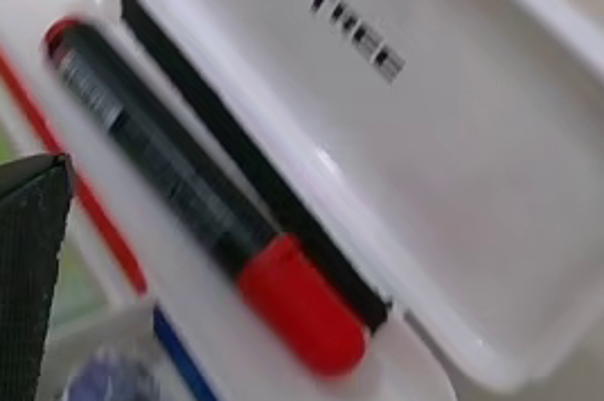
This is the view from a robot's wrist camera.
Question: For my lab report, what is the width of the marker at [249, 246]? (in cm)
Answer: 1.7cm

